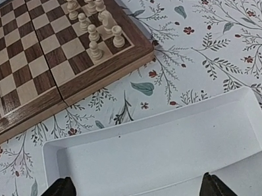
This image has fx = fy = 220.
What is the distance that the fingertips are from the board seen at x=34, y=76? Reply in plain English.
Right now, the board seen at x=34, y=76 is 258 mm from the gripper tips.
